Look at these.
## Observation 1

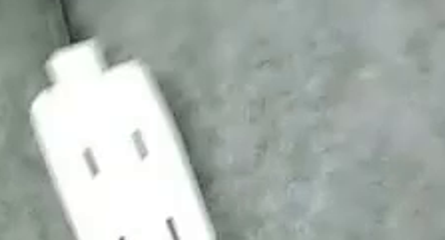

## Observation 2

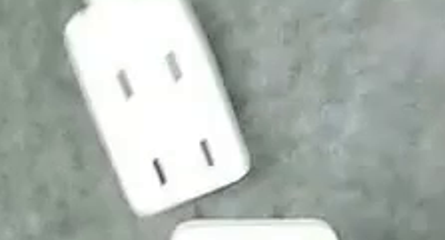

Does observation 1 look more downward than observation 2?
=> No
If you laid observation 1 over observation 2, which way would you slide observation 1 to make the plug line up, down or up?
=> Up
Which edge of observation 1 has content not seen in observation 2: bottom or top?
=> Top
